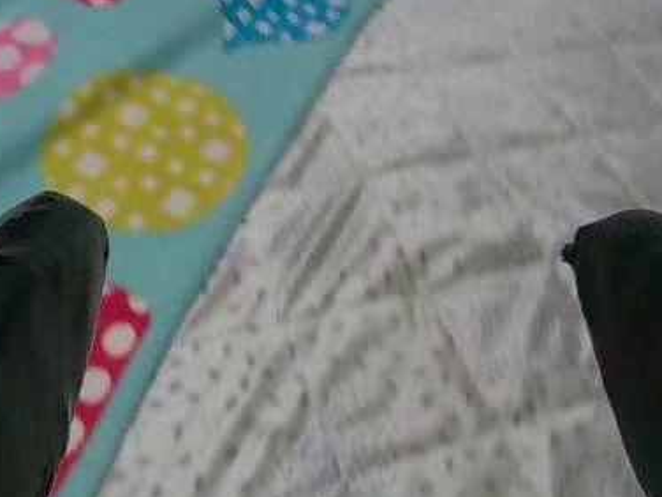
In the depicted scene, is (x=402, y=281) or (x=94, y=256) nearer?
(x=94, y=256)

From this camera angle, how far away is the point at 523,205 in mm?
357

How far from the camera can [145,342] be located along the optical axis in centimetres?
27.4

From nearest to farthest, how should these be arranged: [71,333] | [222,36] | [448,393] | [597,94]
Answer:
[71,333] < [448,393] < [222,36] < [597,94]

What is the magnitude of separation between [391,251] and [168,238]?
0.099 metres

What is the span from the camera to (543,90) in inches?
16.11

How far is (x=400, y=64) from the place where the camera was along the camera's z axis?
15.59 inches

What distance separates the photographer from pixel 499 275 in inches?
12.99

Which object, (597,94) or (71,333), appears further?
(597,94)

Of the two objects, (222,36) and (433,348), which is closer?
(433,348)

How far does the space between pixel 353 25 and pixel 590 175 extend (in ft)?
0.501

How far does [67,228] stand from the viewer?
0.288 feet

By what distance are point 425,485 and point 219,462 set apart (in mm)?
76

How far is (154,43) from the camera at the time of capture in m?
0.361

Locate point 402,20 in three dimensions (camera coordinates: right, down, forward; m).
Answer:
(0.042, -0.134, 0.418)

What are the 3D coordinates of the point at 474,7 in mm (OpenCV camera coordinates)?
(89, -148, 440)

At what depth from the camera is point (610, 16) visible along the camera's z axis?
1.526 ft

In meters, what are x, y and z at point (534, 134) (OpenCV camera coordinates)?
(0.109, -0.061, 0.388)

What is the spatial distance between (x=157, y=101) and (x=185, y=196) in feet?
0.191

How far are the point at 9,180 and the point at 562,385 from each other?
24.8cm

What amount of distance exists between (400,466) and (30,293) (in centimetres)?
22.3

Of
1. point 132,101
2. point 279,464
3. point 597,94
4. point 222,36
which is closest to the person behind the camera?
point 279,464

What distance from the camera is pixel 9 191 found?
0.296 meters
